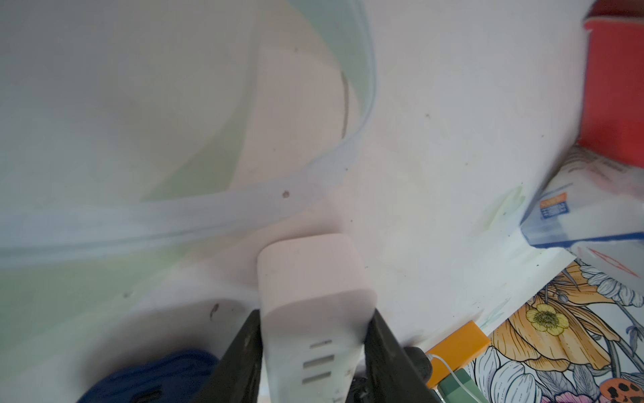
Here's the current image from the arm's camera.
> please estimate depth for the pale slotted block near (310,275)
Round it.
3 inches
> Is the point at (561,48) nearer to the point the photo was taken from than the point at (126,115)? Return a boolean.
false
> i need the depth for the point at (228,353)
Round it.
3 inches
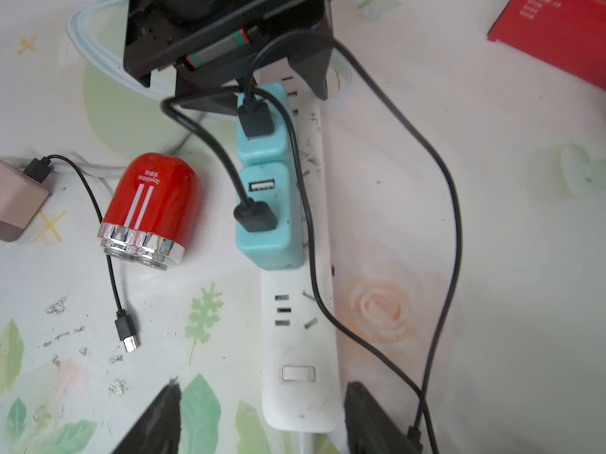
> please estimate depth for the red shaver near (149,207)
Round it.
7 inches
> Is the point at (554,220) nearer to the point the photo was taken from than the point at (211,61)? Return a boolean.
false
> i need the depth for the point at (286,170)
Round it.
5 inches
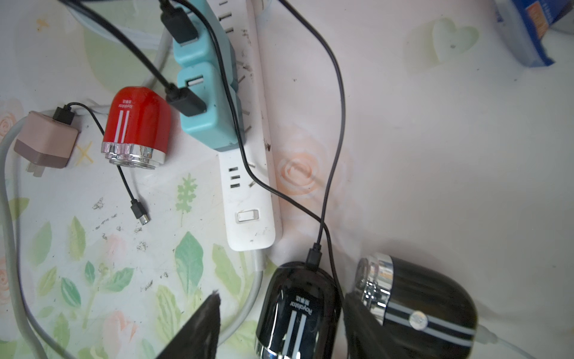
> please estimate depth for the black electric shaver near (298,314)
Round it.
5 inches
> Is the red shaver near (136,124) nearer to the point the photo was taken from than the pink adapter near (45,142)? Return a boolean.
true
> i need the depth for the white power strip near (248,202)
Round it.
6 inches
